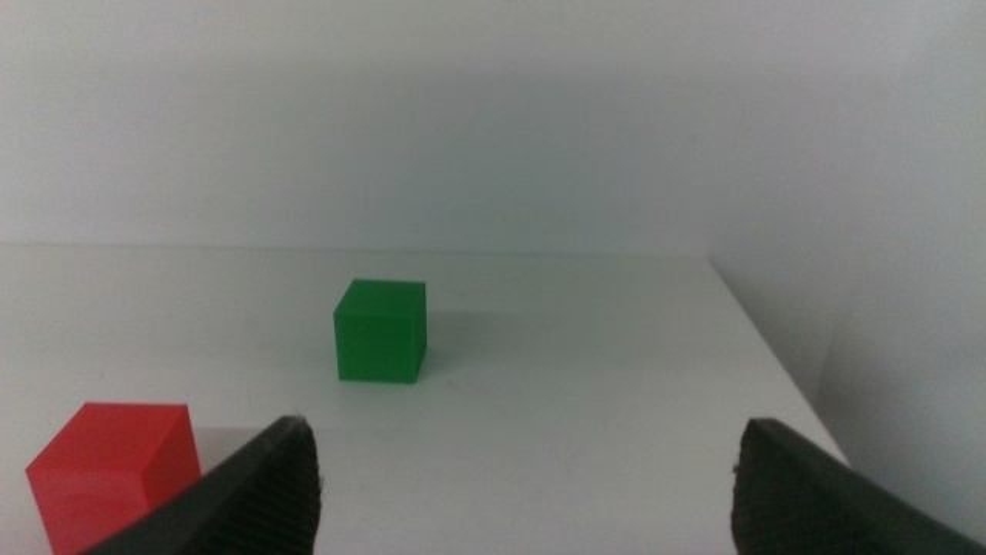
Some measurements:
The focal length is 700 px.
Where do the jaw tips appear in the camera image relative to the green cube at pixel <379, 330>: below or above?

below

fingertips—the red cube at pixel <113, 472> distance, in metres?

0.270 metres

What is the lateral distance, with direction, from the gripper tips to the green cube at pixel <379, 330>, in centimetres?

left by 8.2 centimetres

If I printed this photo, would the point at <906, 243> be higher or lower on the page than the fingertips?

higher

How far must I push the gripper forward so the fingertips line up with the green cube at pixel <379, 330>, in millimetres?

315 millimetres

